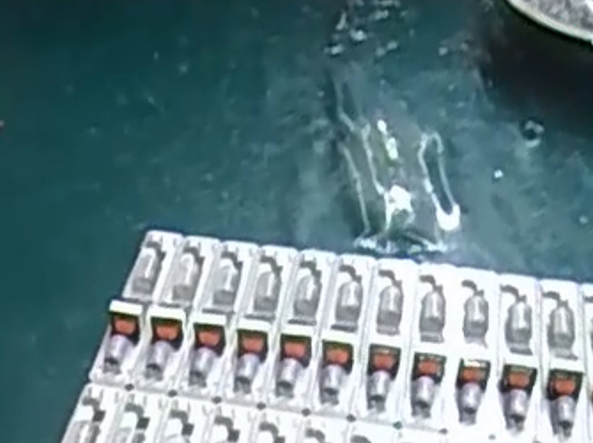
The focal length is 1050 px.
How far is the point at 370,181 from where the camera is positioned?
17.04 inches

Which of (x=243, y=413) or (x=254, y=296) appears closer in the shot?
(x=243, y=413)

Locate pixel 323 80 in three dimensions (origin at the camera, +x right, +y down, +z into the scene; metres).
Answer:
(0.012, -0.066, 0.490)

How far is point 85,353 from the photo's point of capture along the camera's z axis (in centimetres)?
36.8

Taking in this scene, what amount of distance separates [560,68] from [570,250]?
0.116 m

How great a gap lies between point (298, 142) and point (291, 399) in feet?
0.465

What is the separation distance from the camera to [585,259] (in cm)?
40.1

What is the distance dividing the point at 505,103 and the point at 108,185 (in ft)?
0.607

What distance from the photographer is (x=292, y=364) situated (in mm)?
356

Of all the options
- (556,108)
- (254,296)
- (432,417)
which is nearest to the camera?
(432,417)

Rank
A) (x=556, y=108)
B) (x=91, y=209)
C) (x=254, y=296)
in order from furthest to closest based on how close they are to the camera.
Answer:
(x=556, y=108)
(x=91, y=209)
(x=254, y=296)

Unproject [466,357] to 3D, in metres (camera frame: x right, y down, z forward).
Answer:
(0.058, 0.046, 0.357)

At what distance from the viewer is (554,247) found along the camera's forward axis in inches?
15.97

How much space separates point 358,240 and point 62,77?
180 millimetres

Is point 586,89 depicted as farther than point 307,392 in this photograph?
Yes

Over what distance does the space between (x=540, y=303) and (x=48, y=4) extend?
32.9 centimetres

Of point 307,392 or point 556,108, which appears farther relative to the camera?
point 556,108

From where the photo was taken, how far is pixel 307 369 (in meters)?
0.356

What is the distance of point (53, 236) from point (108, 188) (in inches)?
1.43

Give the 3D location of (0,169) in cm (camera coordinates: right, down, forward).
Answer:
(-12.6, -2.2, 44.7)

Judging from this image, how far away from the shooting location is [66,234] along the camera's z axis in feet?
1.363

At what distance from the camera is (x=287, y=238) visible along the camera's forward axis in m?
0.409

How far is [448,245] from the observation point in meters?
0.408
